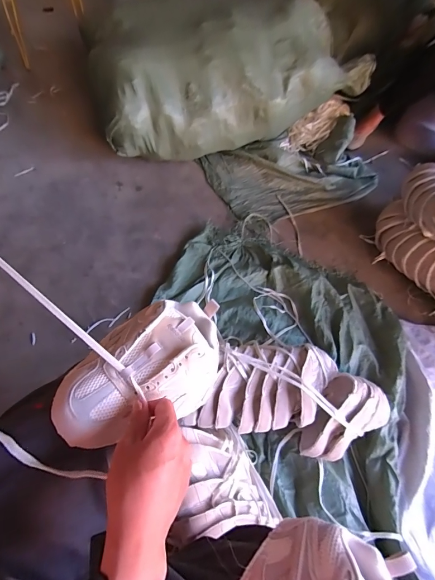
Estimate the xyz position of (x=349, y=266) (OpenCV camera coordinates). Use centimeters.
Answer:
(43.1, -8.1, 106.1)

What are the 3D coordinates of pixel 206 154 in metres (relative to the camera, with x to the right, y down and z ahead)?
(-0.044, -0.518, 1.173)

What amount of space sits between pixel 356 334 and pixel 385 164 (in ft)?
2.591

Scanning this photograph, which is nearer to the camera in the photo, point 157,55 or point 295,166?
point 157,55

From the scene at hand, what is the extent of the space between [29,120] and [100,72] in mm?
422

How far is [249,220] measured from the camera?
3.530 feet

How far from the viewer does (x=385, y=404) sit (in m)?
0.738

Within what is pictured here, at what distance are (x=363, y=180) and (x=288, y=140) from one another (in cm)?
32.5

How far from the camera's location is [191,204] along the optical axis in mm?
1133

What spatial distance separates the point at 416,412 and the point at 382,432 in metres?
0.114

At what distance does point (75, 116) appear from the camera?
1.212 meters

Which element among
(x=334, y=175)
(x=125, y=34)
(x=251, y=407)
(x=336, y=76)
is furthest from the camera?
(x=334, y=175)

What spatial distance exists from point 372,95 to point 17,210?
4.743ft

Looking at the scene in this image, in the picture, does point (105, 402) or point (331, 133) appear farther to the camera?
point (331, 133)

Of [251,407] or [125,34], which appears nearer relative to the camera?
[251,407]

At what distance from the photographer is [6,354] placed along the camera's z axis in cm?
80.4

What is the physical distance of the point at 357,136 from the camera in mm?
1292

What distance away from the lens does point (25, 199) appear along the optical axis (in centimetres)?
103.3

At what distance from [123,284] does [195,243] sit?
0.265m

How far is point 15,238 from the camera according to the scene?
3.230 ft

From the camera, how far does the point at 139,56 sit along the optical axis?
2.960 ft

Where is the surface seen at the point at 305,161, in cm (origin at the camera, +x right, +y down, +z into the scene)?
(33.5, -49.8, 121.0)

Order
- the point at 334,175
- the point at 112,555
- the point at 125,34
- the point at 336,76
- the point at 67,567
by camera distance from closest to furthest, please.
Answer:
1. the point at 112,555
2. the point at 67,567
3. the point at 125,34
4. the point at 336,76
5. the point at 334,175
